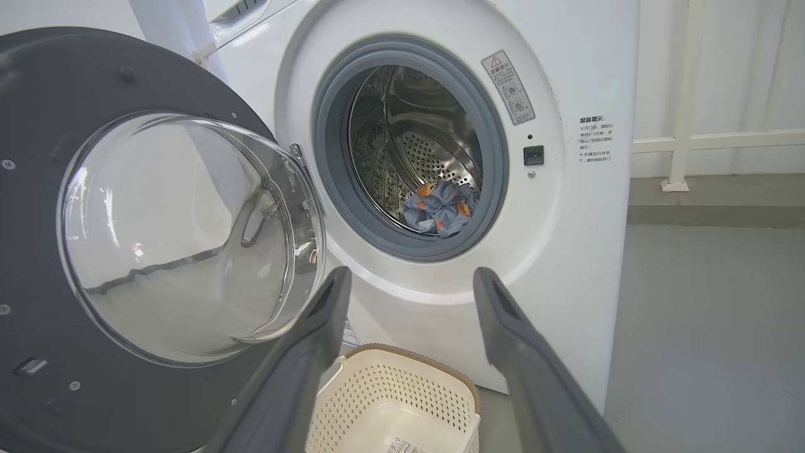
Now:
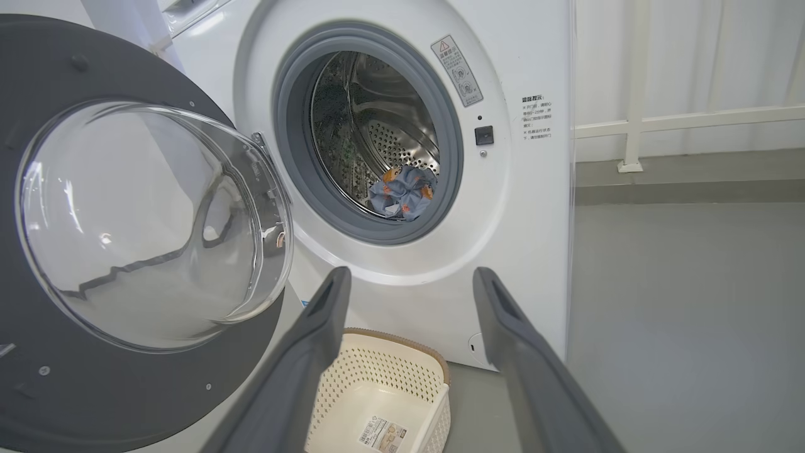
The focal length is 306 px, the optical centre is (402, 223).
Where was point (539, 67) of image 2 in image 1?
[602, 86]
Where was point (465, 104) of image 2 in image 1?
[515, 122]
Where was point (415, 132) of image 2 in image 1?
[450, 145]
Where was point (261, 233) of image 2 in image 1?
[295, 247]
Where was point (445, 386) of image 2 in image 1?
[477, 416]
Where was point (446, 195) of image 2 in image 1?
[488, 214]
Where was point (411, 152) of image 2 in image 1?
[445, 164]
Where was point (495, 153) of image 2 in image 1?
[544, 173]
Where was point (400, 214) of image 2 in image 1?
[434, 229]
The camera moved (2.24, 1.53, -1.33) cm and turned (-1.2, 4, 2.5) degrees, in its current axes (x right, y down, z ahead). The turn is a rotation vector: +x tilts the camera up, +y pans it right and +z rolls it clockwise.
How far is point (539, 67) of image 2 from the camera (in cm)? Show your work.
Same point in image 1: (602, 86)
Lens distortion: small
With the camera's turn undone = (602, 86) rotated by (1.2, -4, -2.5) degrees = (569, 76)
Parallax in x = 569 - 539 = 30 px
Pixels from centre = 569 - 402 = 167 px
Depth = (focal length * move right - pixels from centre * move ahead) / parallax = (306 * 2.24 - 167 * (-1.33)) / 30 = (685.44 - (-222.11)) / 30 = 907.55 / 30 = 30.3 cm
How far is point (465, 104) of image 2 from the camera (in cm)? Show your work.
Same point in image 1: (515, 122)
Lens distortion: small
With the camera's turn undone = (515, 122) rotated by (1.2, -4, -2.5) degrees = (487, 113)
Parallax in x = 487 - 465 = 22 px
Pixels from centre = 487 - 402 = 85 px
Depth = (focal length * move right - pixels from centre * move ahead) / parallax = (306 * 2.24 - 85 * (-1.33)) / 22 = (685.44 - (-113.05)) / 22 = 798.49 / 22 = 36.3 cm
